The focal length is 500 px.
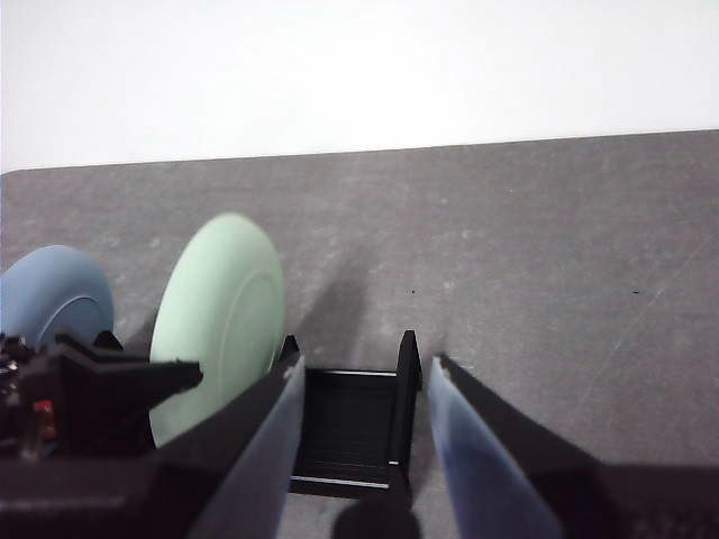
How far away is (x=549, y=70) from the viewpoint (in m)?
0.661

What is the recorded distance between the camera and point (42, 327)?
0.398 metres

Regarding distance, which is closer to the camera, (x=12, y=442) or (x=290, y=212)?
(x=12, y=442)

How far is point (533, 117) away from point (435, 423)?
67.1cm

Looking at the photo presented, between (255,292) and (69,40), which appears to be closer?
(255,292)

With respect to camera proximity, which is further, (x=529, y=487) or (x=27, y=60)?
(x=27, y=60)

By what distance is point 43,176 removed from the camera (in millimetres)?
888

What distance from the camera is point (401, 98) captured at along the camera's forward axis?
0.720m

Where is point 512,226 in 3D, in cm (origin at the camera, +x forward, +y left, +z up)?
(60.8, -17.3, 5.0)

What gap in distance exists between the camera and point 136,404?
0.290 m

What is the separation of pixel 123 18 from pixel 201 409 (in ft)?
2.042

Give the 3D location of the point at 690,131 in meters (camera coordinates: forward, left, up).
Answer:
(0.678, -0.429, 0.182)

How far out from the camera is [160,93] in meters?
0.777

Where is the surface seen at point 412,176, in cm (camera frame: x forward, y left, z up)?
(71.2, -6.2, 12.9)

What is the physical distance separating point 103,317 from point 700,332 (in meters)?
0.564

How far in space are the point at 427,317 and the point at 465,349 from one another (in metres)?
0.057

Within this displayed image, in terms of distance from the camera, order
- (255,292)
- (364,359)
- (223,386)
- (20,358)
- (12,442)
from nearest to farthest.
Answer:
(12,442)
(20,358)
(223,386)
(255,292)
(364,359)

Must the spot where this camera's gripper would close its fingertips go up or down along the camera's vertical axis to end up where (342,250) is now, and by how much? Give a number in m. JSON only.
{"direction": "up", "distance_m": 0.047}

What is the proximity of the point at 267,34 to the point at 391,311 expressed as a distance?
42.1cm

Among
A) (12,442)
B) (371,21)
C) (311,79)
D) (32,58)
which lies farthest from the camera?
(32,58)

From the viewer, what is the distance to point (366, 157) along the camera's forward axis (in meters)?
0.767

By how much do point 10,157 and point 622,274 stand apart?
100.7cm

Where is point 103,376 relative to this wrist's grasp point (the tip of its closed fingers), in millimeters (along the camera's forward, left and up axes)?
(143, 144, -33)

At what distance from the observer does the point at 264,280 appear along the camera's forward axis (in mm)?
398

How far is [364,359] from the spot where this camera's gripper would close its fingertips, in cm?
38.5

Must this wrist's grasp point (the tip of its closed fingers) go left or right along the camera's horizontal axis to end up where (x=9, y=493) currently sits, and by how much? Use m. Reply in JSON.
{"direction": "left", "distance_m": 0.038}

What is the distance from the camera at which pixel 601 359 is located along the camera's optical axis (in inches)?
18.39
